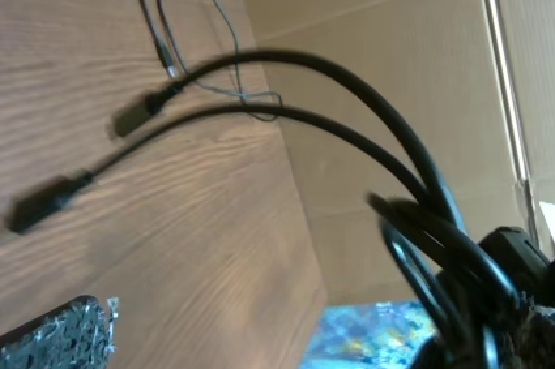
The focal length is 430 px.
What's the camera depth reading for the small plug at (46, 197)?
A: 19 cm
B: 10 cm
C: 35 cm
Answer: C
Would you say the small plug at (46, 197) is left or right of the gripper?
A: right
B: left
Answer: B
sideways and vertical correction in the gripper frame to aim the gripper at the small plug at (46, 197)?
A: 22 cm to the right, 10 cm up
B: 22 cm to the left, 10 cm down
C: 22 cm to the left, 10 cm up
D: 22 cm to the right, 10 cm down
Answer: B
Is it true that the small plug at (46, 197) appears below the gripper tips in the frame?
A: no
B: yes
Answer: A
